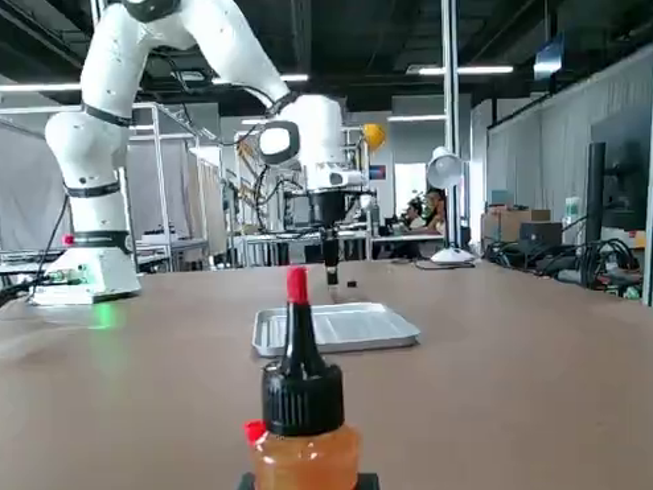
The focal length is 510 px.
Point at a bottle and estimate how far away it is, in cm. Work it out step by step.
Pixel: (306, 448)
Opposite edges: (252, 454), (358, 444)
Span in the image = √((358 - 252)² + (454 - 444)²) = 106 px
Actual span ≈ 2.8 cm
Depth = focal length × actual span / span in the image = 510 × 2.8 / 106 = 13.5 cm
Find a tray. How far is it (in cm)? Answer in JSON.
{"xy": [361, 325], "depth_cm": 70.1}
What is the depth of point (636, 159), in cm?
126.1
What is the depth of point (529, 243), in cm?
157.6
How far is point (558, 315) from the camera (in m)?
0.735
